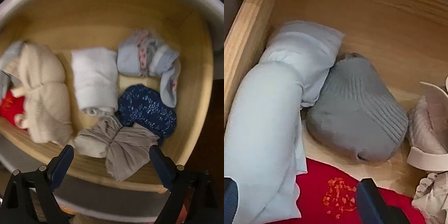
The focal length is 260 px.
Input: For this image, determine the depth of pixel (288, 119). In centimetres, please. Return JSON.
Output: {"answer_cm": 16.6}
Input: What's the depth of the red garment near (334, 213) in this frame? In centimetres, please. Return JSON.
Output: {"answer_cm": 15.6}
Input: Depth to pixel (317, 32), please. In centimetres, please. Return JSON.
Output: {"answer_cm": 21.1}
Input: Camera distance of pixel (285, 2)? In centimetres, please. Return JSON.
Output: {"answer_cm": 26.7}
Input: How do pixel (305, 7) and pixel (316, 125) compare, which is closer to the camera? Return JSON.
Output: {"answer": "pixel (316, 125)"}
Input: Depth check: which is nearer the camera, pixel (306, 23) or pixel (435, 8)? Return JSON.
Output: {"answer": "pixel (306, 23)"}
